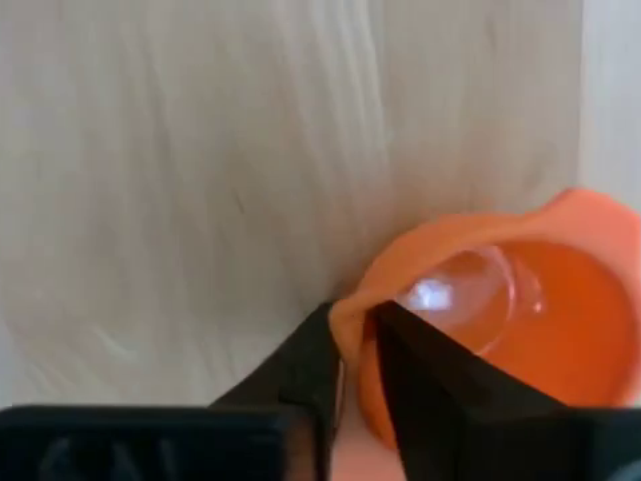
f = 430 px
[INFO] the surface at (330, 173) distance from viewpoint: 10 cm
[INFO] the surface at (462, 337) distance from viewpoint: 11 cm
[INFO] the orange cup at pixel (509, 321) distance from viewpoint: 11 cm
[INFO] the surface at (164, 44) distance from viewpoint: 8 cm
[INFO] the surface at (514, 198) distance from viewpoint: 10 cm
